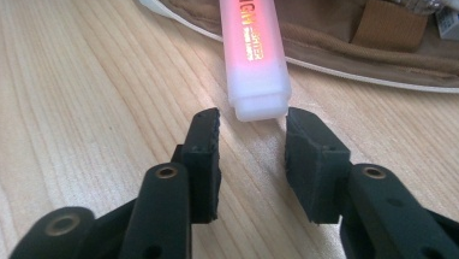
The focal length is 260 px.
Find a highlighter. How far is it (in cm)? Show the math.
Location: (256, 65)
Endpoints: (223, 46), (281, 41)
Apparent size = √((281 − 223)² + (46 − 41)²) = 58 px
True size ≈ 2.5 cm
Depth = focal length × true size ÷ apparent size = 260 × 2.5 ÷ 58 = 11.2 cm
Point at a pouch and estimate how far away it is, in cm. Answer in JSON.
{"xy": [321, 0], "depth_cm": 14.1}
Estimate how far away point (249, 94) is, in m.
0.105
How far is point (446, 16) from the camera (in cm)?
11.7
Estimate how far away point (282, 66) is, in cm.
10.5
